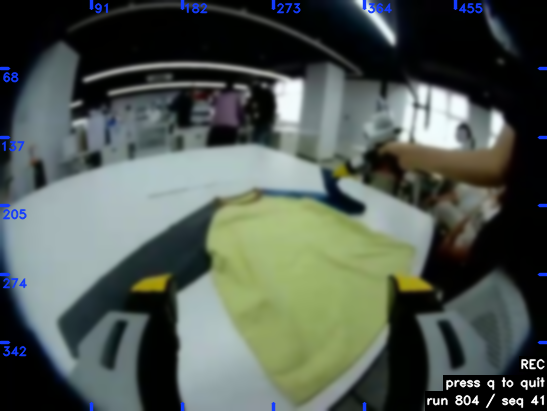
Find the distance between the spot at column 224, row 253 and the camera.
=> 0.268 metres
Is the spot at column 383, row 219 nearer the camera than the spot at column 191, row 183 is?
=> yes
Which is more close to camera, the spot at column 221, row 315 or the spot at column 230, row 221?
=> the spot at column 221, row 315
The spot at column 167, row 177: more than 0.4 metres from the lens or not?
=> yes
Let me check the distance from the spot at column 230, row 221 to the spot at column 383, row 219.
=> 0.393 metres
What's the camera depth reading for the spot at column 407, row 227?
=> 0.410 metres
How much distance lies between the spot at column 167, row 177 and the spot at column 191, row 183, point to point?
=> 0.127 metres
